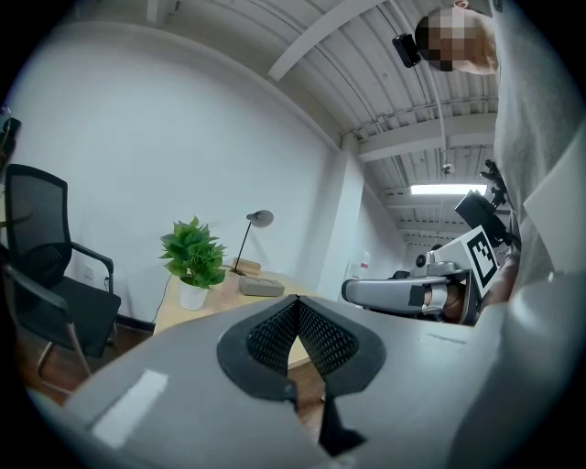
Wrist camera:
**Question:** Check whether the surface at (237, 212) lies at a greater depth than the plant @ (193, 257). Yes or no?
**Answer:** Yes

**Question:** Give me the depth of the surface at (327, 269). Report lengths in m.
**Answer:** About 1.362 m.

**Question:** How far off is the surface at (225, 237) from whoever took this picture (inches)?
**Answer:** It's about 38.3 in away.

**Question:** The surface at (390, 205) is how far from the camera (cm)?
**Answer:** Depth: 266.0 cm.

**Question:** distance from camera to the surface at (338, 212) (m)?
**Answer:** The surface at (338, 212) sits about 1.419 m away.

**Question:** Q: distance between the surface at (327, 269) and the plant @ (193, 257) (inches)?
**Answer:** 48.7 in or so.

